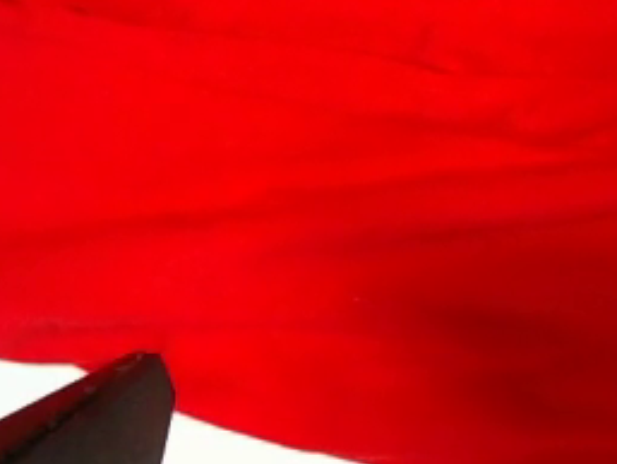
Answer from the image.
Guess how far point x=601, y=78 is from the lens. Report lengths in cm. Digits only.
19.9

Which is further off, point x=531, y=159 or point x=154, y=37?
point x=154, y=37

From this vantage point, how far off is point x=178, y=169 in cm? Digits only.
26.1

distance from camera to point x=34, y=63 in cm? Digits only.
27.3

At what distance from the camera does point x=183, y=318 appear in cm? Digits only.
27.6

